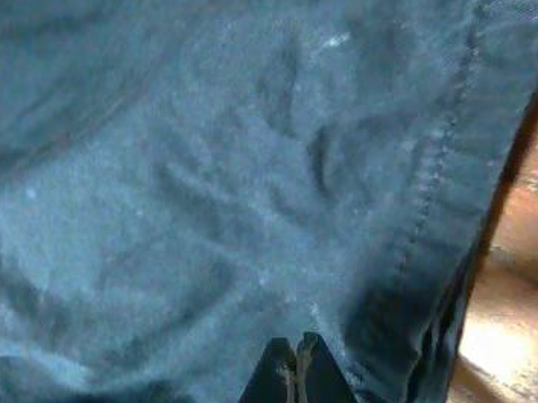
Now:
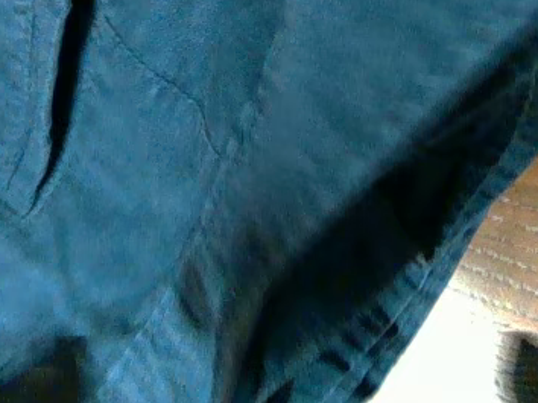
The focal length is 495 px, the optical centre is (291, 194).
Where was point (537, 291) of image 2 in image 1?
out of view
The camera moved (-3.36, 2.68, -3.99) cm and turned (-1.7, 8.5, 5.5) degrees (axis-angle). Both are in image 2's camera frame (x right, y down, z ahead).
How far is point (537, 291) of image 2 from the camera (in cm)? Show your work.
In image 1: out of view, so can't triangulate
Depth ≈ 13.8 cm
